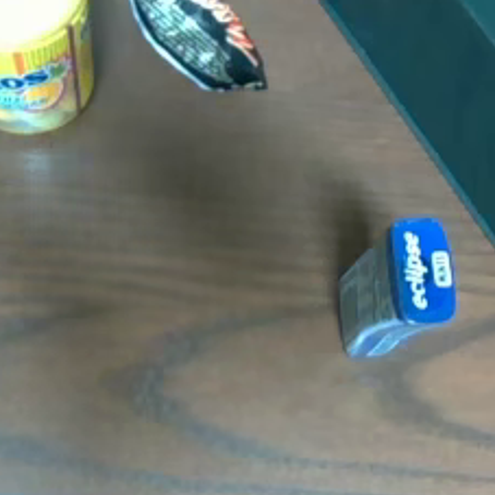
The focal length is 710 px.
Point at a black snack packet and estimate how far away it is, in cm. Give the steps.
Location: (195, 29)
Endpoints: (164, 57), (221, 0)
Span in pixels = sqrt((221 - 164)**2 + (57 - 0)**2) = 81 px
True span ~ 3.8 cm
Distance = focal length * true span / span in pixels = 710 * 3.8 / 81 = 33.3 cm
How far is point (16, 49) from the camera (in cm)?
24.3
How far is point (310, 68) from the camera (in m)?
0.356
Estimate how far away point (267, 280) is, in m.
0.323
